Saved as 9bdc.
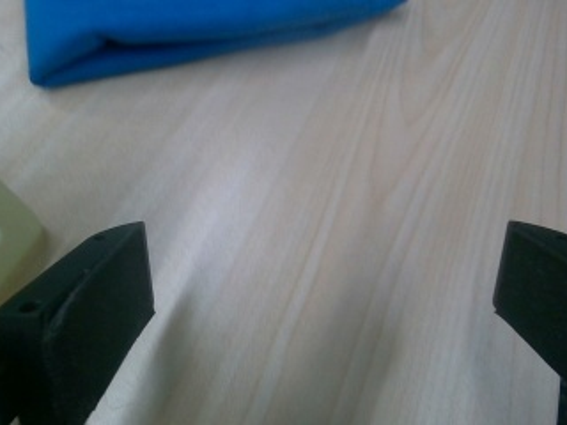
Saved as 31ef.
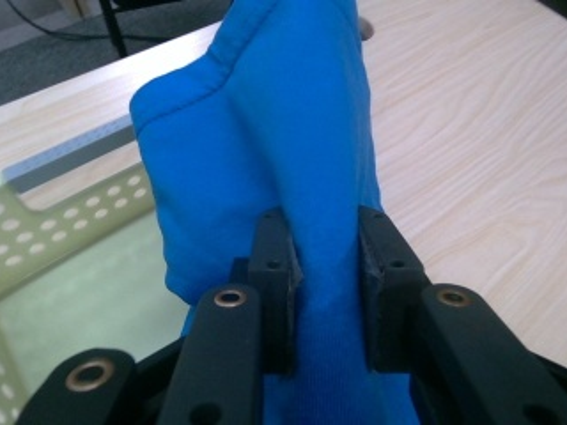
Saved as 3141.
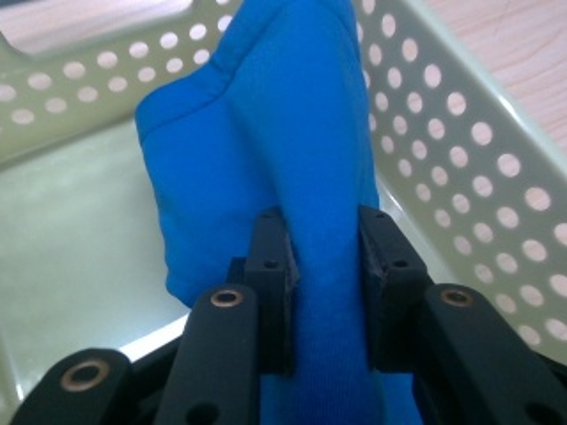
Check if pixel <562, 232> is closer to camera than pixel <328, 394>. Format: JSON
{"value": false}
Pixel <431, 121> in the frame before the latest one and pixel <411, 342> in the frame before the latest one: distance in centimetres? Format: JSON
{"value_cm": 34.1}
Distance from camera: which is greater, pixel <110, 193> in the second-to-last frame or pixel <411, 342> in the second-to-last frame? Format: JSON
{"value": "pixel <110, 193> in the second-to-last frame"}
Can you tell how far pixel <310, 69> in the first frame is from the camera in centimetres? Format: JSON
{"value_cm": 16.4}
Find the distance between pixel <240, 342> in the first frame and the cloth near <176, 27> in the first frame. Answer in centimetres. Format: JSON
{"value_cm": 11.5}
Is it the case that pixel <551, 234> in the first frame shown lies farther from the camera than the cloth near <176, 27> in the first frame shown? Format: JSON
{"value": false}
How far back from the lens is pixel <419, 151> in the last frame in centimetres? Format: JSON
{"value_cm": 17.5}
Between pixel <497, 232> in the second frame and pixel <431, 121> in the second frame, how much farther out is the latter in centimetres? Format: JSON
{"value_cm": 5.6}
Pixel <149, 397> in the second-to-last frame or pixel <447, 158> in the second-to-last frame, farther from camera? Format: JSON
{"value": "pixel <447, 158> in the second-to-last frame"}
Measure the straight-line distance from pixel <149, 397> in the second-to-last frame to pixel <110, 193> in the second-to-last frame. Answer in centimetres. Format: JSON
{"value_cm": 22.3}
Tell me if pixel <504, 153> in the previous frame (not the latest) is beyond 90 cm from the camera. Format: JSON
{"value": false}
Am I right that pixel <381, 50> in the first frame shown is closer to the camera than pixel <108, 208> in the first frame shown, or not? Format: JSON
{"value": false}
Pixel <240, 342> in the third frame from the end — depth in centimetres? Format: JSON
{"value_cm": 11.4}
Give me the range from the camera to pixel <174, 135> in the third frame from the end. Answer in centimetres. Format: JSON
{"value_cm": 14.3}
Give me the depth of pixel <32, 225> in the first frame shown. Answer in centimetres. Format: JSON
{"value_cm": 11.5}
